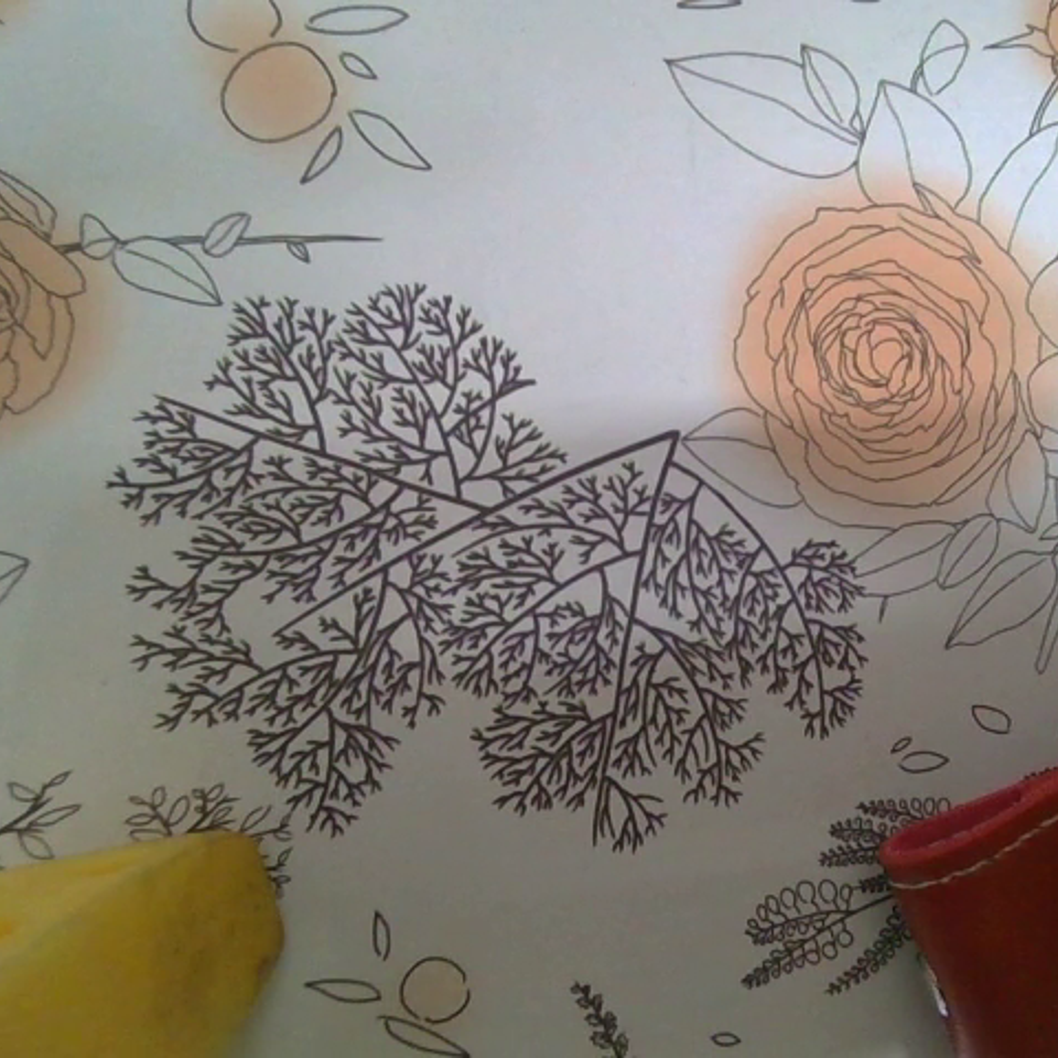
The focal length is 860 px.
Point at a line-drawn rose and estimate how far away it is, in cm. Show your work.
Position in the image: (889, 342)
Opposite edges: (863, 209), (917, 518)
Apparent size = √((917 - 863)² + (518 - 209)²) = 314 px
True size ≈ 3.9 cm
Depth = focal length · true size / apparent size = 860 · 3.9 / 314 = 10.7 cm
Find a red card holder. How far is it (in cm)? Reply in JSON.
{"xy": [986, 876], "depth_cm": 9.3}
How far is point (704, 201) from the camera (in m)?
0.104
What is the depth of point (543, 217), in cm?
10.1
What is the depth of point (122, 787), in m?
0.090
